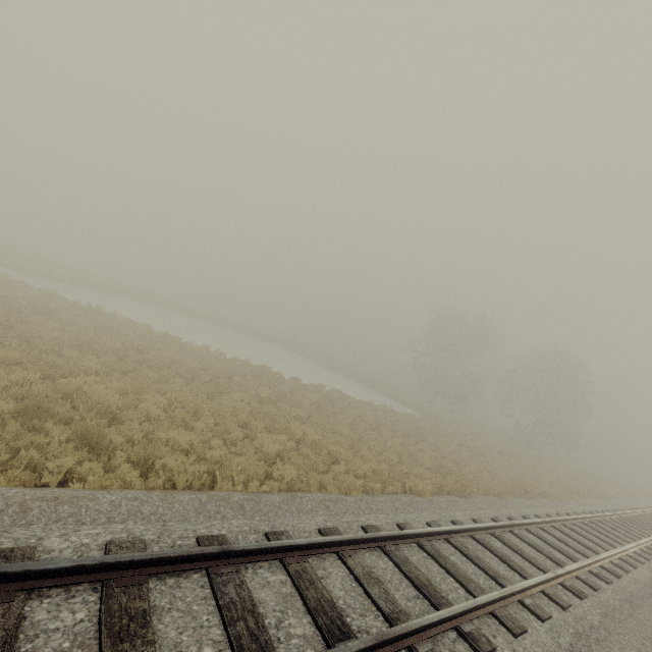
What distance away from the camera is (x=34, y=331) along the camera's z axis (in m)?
10.6

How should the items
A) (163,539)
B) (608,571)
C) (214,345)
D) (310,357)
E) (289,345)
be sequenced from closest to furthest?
(163,539) < (608,571) < (214,345) < (310,357) < (289,345)

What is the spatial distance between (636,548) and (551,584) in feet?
28.2

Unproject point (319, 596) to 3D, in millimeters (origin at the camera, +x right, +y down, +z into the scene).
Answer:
(-86, 3500, 4219)

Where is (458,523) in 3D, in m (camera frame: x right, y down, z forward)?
(3.33, 4.94, 8.16)

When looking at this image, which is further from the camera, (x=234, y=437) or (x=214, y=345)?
(x=214, y=345)

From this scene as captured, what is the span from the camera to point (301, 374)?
31.2 m

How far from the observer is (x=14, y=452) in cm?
581

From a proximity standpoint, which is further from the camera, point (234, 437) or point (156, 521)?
point (234, 437)

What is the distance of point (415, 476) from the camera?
12.5 m

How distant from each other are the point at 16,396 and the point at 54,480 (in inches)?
127

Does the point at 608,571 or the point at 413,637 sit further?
the point at 608,571

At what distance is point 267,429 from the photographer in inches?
439

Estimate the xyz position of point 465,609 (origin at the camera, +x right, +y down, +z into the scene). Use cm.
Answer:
(203, 414, 476)

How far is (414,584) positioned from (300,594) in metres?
2.15

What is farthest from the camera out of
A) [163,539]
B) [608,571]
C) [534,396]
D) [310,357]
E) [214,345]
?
[310,357]

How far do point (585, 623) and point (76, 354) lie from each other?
14.5m

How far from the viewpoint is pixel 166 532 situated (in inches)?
173

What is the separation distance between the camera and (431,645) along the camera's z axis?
162 inches
